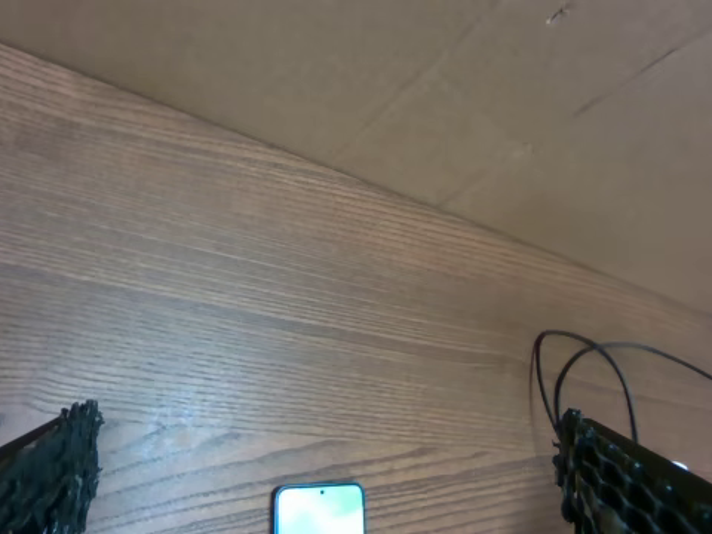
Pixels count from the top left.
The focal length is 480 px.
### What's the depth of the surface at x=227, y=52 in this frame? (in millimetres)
About 355mm.

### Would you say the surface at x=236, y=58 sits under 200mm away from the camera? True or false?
False.

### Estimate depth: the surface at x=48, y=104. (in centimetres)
Looks like 34.3cm.

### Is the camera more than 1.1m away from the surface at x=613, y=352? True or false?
False.

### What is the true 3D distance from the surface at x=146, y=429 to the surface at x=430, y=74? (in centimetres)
Straight line: 33.1cm.

